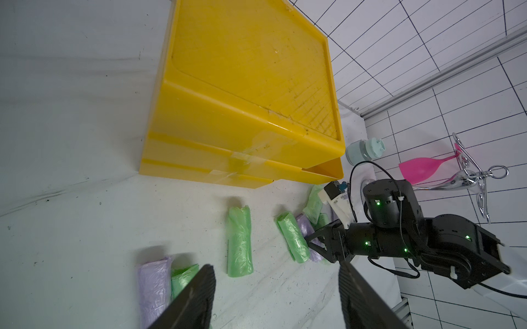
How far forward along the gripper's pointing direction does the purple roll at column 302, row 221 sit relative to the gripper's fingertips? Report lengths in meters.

approximately 0.262 m

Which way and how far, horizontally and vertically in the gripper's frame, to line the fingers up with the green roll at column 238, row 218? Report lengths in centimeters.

5.6 cm left and 13.2 cm down

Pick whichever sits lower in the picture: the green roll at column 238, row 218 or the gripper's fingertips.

the gripper's fingertips

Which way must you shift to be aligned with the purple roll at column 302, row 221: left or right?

right

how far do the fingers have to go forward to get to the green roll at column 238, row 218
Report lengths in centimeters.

approximately 18.1 cm

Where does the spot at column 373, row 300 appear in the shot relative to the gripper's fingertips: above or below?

below

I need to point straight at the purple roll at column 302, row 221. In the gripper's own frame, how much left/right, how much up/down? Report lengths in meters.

0.071 m right and 0.211 m down

